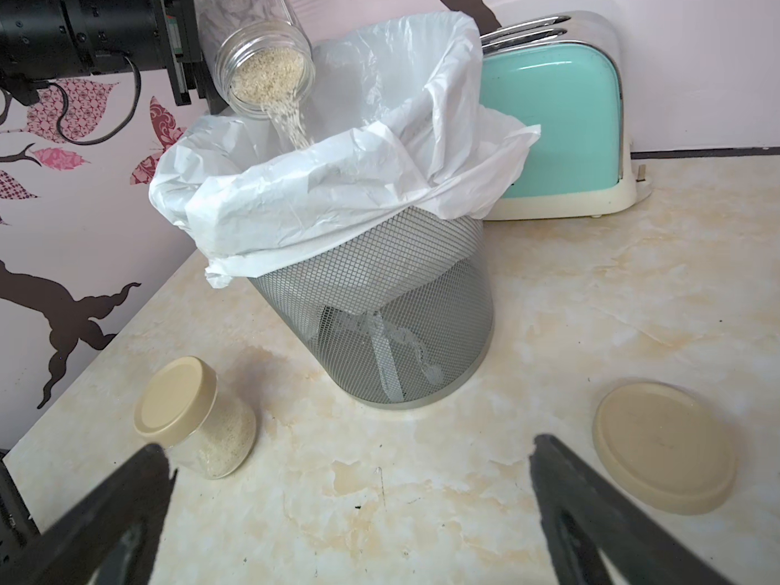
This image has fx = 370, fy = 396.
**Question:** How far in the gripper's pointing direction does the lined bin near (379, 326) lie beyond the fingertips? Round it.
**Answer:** 18 cm.

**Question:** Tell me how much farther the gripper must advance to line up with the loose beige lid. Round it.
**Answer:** 13 cm.

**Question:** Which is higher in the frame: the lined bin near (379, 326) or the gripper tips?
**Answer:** The lined bin near (379, 326).

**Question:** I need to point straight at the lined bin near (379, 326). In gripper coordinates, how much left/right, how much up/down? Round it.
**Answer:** Right: 2 cm, then down: 10 cm.

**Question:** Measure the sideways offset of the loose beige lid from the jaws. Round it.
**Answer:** Right: 24 cm.

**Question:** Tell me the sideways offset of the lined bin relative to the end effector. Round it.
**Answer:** Right: 2 cm.

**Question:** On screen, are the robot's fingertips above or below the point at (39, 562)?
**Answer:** Above.

